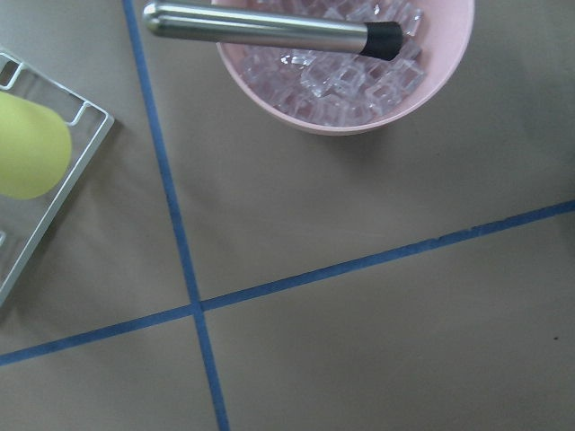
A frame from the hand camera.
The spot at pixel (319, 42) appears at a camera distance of 334 mm.
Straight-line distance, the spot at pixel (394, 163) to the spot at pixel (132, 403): 334 mm.
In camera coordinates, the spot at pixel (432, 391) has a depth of 383 mm.
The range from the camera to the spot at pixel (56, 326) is 394 mm.
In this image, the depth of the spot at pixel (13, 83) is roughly 415 mm.
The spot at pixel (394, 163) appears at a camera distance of 402 mm.
